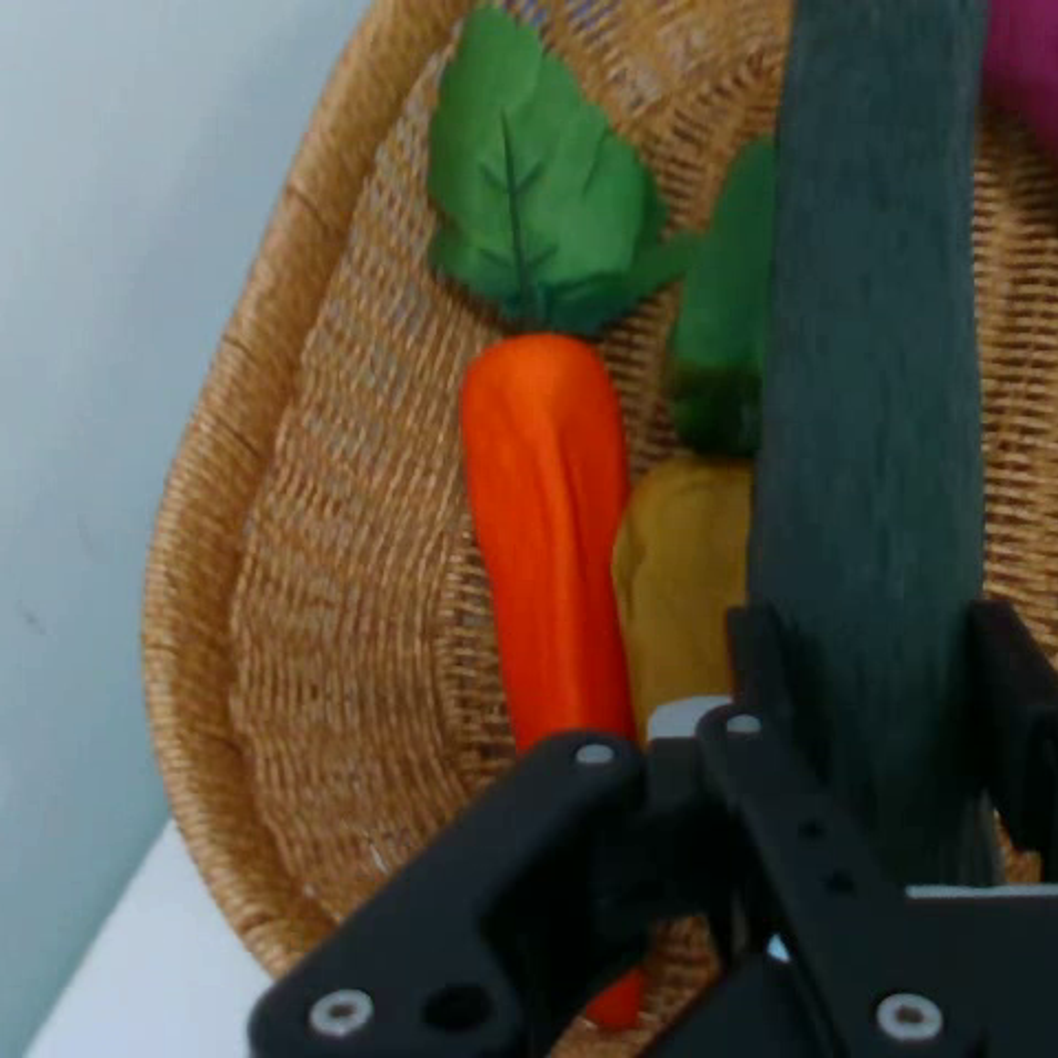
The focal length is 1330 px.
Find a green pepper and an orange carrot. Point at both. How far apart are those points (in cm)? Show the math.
Green pepper: pixel (724, 311), depth ≈ 31.2 cm
Orange carrot: pixel (545, 532), depth ≈ 32.1 cm
Difference in the image plane ≈ 6.7 cm
Depth difference = 32.1 - 31.2 = 0.9 cm
Straight-line distance = √(difference in the image plane² + depth difference²) = √(6.7² + 0.9²) = 6.8 cm
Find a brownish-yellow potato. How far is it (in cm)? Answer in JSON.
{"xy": [679, 585], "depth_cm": 29.7}
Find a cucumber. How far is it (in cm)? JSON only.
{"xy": [871, 373], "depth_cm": 19.8}
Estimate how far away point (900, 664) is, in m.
0.188
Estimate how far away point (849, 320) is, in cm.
20.1
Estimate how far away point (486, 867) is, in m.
0.123
